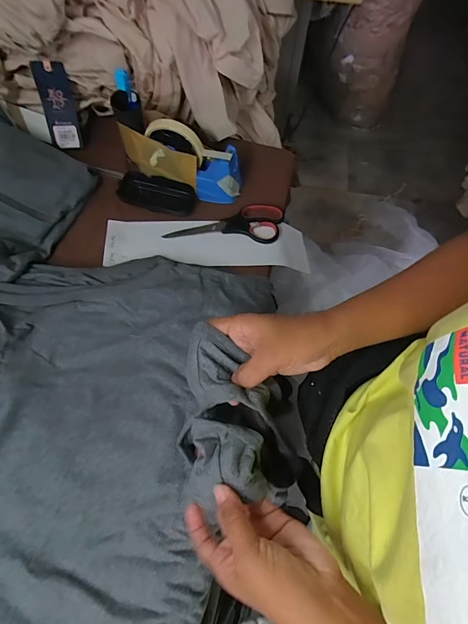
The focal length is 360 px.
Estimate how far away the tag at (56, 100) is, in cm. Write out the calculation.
Edge pixels: (46, 61), (72, 149)
Real size ≈ 14.5 cm
Size in pixels = √((72 - 46)² + (149 - 61)²) = 92 px
Depth = focal length × real size / size in pixels = 360 × 14.5 / 92 = 56.7 cm
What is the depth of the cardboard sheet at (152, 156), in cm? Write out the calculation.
Edge pixels: (117, 122), (195, 189)
Real size ≈ 15.6 cm
Size in pixels = √((195 - 117)² + (189 - 122)²) = 103 px
Depth = focal length × real size / size in pixels = 360 × 15.6 / 103 = 54.5 cm
